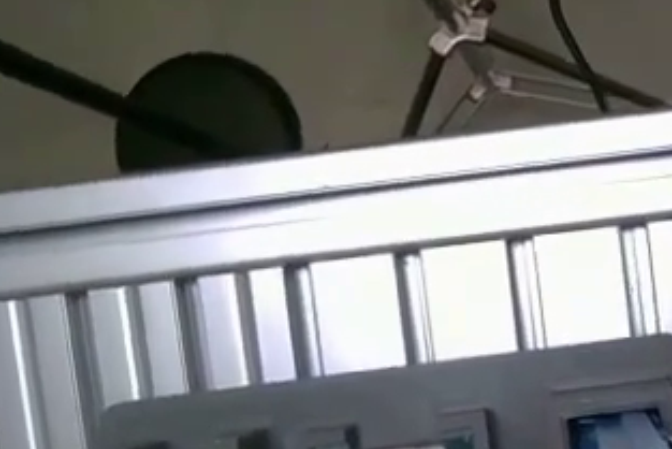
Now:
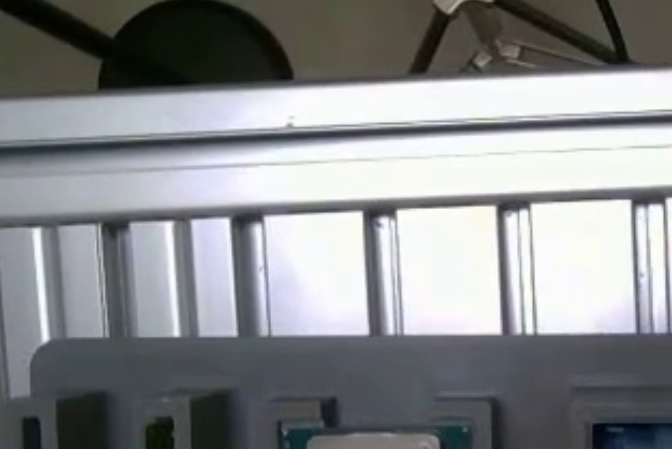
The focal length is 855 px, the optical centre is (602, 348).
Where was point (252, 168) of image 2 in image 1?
[283, 226]
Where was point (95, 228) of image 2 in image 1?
[154, 287]
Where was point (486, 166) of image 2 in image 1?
[486, 208]
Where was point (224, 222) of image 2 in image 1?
[263, 273]
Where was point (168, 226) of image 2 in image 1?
[216, 280]
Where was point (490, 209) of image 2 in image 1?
[499, 243]
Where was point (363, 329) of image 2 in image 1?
[389, 356]
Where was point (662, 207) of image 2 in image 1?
[645, 230]
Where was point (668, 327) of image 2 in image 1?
[651, 335]
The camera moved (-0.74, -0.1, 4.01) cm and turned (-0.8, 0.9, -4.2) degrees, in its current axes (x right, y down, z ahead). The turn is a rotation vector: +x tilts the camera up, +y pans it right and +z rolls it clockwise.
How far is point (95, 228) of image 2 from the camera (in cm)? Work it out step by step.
Match in image 1: (154, 287)
Lens distortion: too large to triangulate
Depth ≈ 25.5 cm
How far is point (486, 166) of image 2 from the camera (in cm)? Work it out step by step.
Match in image 1: (486, 208)
Lens distortion: small
Without the rotation = (486, 208) rotated by (0.8, -0.9, 4.2) degrees = (483, 187)
Parallax in y = 187 - 166 = 21 px
Pixels from centre = 187 - 348 = -161 px
Depth = (focal length * move down - pixels from centre * move ahead) / parallax = (855 * (-0.1) - (-161) * 4.01) / 21 = (-85.5 - (-645.61)) / 21 = 560.11 / 21 = 26.7 cm
